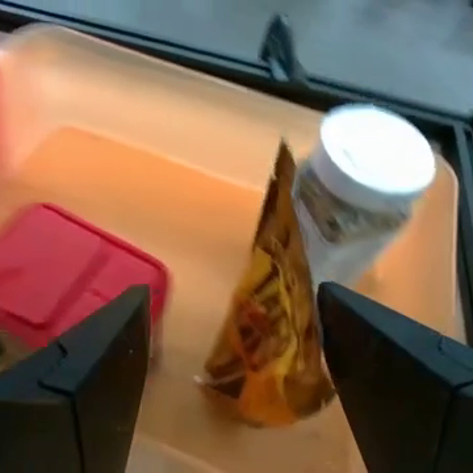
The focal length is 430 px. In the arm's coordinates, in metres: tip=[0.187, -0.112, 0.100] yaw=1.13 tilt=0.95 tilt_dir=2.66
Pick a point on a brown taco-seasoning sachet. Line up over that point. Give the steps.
Brown taco-seasoning sachet: pixel (267, 380)
Going straight down, the gripper lands at: (208, 407)
Error right in the picture ≈ 0.017 m
Error up in the picture ≈ -0.003 m
Picture right, in the arm's axes = (cos(yaw), sin(yaw)) = (cos(1.13), sin(1.13)) = (0.427, 0.904)
Picture up, in the arm's axes = (-sin(yaw), cos(yaw)) = (-0.904, 0.427)
Move = error right × picture right + error up × picture up = 0.017 × (0.427, 0.904) + (-0.003) × (-0.904, 0.427) = (0.010, 0.014) m
New position = tip + move = (0.187, -0.112) + (0.010, 0.014) = (0.197, -0.098) m
Distance to move = √(0.010² + 0.014²) = 0.017 m
Lined up before moving (within 0.02 m)? 0.017 < 0.02, so yes
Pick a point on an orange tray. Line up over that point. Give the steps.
Orange tray: pixel (90, 129)
Going straight down, the gripper lands at: (208, 407)
Error right in the picture ≈ -0.084 m
Error up in the picture ≈ 0.182 m
Picture right, in the arm's axes = (cos(yaw), sin(yaw)) = (cos(1.13), sin(1.13)) = (0.427, 0.904)
Picture up, in the arm's axes = (-sin(yaw), cos(yaw)) = (-0.904, 0.427)
Move = error right × picture right + error up × picture up = -0.084 × (0.427, 0.904) + 0.182 × (-0.904, 0.427) = (-0.200, 0.002) m
New position = tip + move = (0.187, -0.112) + (-0.200, 0.002) = (-0.013, -0.110) m
Distance to move = √((-0.200)² + 0.002²) = 0.200 m
Lined up before moving (within 0.02 m)? 0.200 ≥ 0.02, so no
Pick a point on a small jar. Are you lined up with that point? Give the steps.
Small jar: pixel (367, 172)
Going straight down, the gripper lands at: (208, 407)
Error right in the picture ≈ 0.050 m
Error up in the picture ≈ 0.060 m
Picture right, in the arm's axes = (cos(yaw), sin(yaw)) = (cos(1.13), sin(1.13)) = (0.427, 0.904)
Picture up, in the arm's axes = (-sin(yaw), cos(yaw)) = (-0.904, 0.427)
Move = error right × picture right + error up × picture up = 0.050 × (0.427, 0.904) + 0.060 × (-0.904, 0.427) = (-0.033, 0.071) m
New position = tip + move = (0.187, -0.112) + (-0.033, 0.071) = (0.154, -0.041) m
Distance to move = √((-0.033)² + 0.071²) = 0.078 m
Lined up (within 0.02 m)? 0.078 ≥ 0.02, so no
